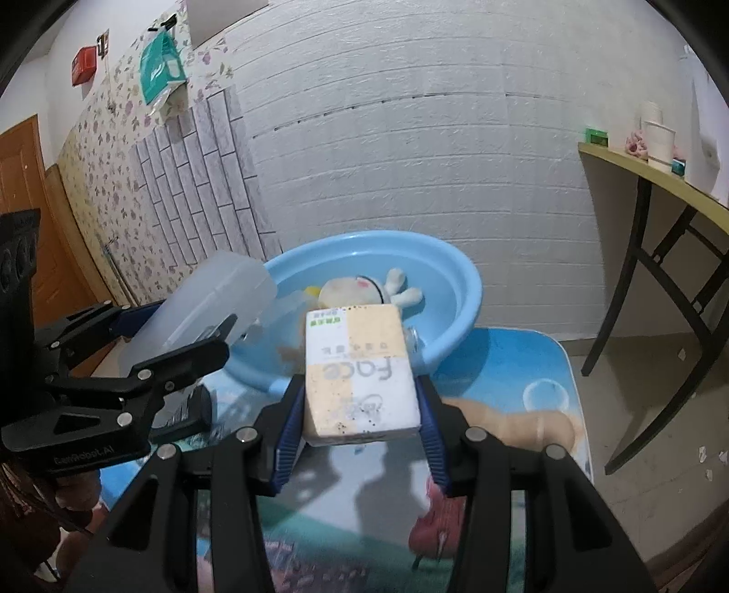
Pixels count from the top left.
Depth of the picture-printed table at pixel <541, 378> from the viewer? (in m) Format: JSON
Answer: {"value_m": 0.23}
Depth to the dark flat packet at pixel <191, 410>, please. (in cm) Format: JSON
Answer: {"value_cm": 24}
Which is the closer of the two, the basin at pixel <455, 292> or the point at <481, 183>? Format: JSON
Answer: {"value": "basin at pixel <455, 292>"}
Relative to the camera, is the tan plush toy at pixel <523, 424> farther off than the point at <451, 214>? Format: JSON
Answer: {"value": false}
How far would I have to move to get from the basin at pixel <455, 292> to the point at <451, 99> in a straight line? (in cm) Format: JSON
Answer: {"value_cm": 53}
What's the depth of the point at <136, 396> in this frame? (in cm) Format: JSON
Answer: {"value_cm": 8}
